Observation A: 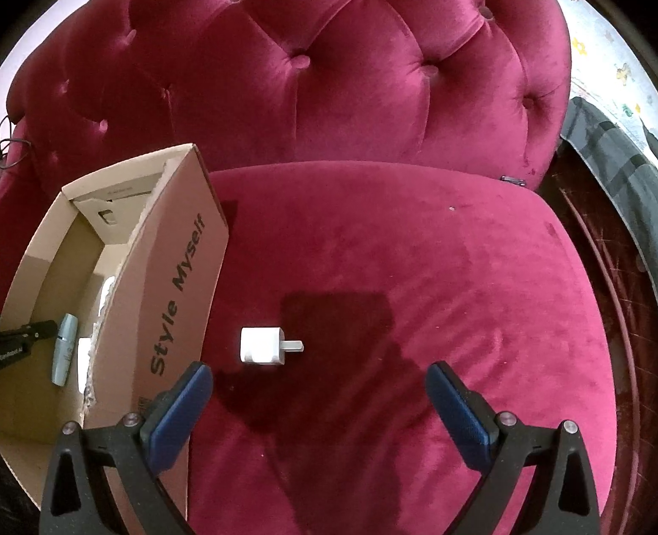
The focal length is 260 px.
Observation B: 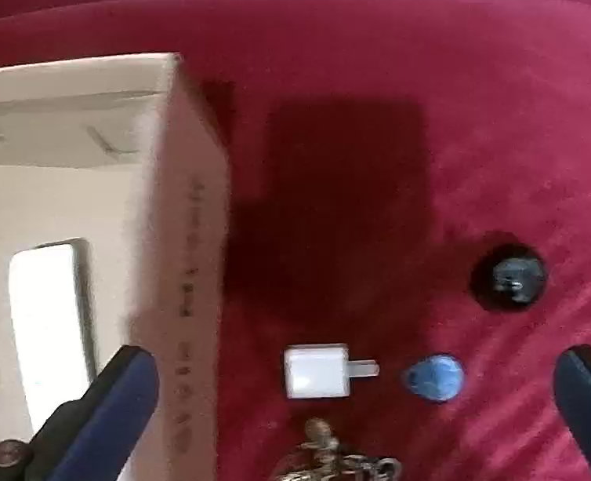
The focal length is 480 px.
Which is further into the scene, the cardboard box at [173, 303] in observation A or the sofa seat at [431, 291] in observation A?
I think the sofa seat.
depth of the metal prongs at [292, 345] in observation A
Approximately 18.2 centimeters.
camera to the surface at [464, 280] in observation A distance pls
23.1 centimeters from the camera.
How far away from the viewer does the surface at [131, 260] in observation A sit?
The depth is 11.3 centimeters.
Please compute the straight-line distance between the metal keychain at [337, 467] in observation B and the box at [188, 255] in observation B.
Best guess: 13.6 centimeters.
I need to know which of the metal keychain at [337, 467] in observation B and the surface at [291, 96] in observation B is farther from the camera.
It would be the surface at [291, 96] in observation B.
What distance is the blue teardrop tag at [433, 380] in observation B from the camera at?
It's about 24.5 centimeters away.
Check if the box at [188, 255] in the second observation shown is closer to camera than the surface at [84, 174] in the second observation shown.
yes
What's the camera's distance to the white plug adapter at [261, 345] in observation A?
About 17.6 centimeters.
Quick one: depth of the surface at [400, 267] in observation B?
Around 26.3 centimeters.
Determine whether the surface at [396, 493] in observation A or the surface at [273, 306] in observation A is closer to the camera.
Should be the surface at [396, 493] in observation A.
